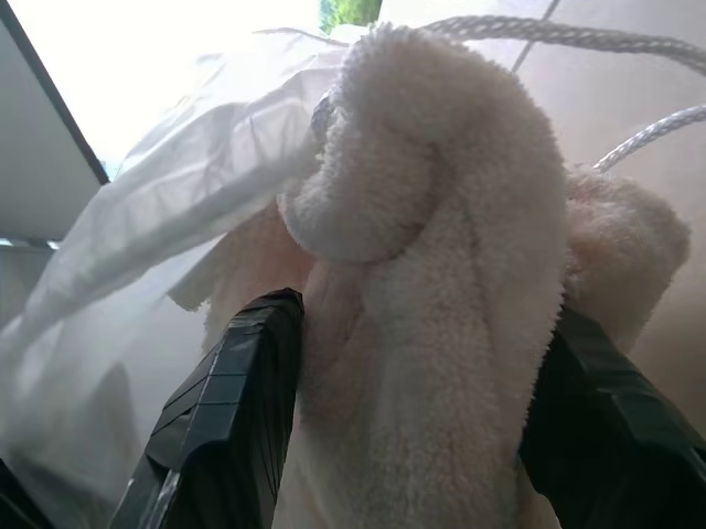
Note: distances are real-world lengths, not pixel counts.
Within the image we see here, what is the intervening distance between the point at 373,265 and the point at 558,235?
27 millimetres

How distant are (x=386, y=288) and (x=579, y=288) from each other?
3.4 centimetres

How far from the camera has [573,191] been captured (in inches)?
3.35

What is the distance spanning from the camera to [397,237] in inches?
2.53

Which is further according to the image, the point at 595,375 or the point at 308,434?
the point at 308,434

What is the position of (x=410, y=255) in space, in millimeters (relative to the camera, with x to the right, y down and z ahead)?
(9, -1, 63)

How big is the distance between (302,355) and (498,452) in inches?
1.82

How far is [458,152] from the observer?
0.061 m

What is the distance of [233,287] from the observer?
142 mm

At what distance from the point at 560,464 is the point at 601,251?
3.5 cm

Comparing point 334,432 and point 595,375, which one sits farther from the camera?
point 334,432

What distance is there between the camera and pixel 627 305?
7.6 cm

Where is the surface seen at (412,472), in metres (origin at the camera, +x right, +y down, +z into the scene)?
(0.009, 0.029, 0.062)

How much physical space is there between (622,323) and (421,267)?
0.043 m

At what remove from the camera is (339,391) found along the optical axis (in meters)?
0.081

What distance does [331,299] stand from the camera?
88 millimetres

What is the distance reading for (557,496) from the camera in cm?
6.3

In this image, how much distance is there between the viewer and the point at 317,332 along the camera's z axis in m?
0.091

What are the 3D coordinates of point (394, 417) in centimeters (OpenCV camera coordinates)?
(0.7, 2.3, 6.6)

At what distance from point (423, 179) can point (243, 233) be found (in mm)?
84
